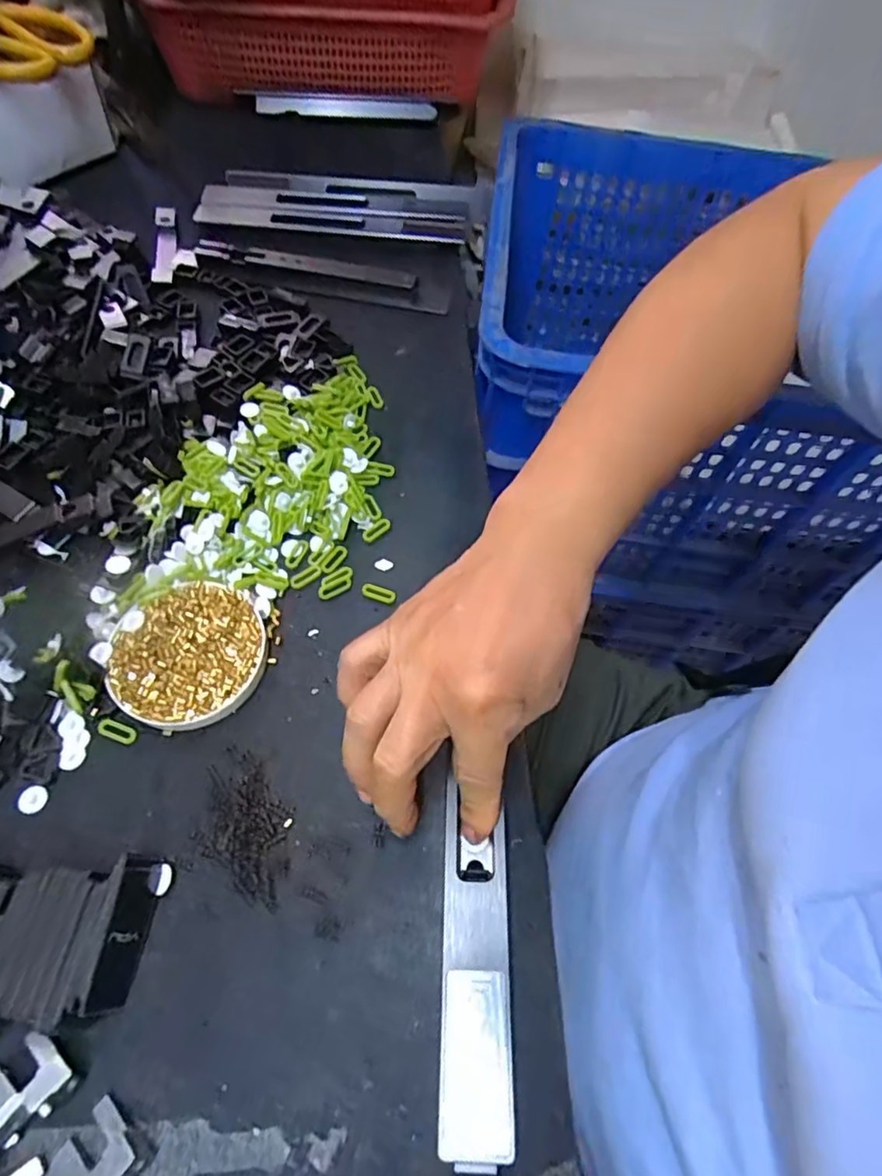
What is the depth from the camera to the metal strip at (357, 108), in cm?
58.7
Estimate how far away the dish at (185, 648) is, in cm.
30.2
